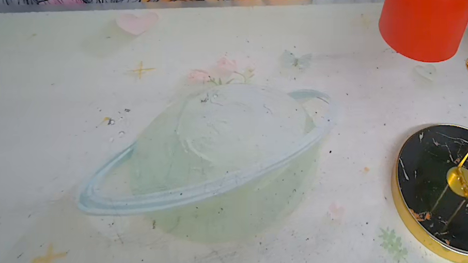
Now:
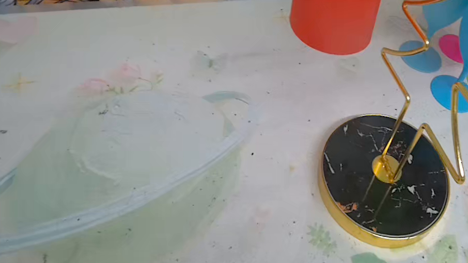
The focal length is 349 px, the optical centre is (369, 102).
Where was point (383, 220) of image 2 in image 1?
[456, 234]
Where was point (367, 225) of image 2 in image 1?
[439, 236]
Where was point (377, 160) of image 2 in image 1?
[452, 172]
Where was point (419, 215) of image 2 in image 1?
out of view
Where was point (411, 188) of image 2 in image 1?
out of view
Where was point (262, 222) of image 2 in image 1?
[337, 219]
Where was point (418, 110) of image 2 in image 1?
out of view
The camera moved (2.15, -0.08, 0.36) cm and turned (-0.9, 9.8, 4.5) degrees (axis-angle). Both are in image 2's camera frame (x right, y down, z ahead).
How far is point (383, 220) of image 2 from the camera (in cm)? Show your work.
In image 1: (456, 234)
Lens distortion: small, but non-square pixels can throw off triangulation
Depth ≈ 36.1 cm
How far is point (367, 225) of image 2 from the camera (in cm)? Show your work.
In image 1: (439, 236)
Lens distortion: small, but non-square pixels can throw off triangulation
Depth ≈ 35.3 cm
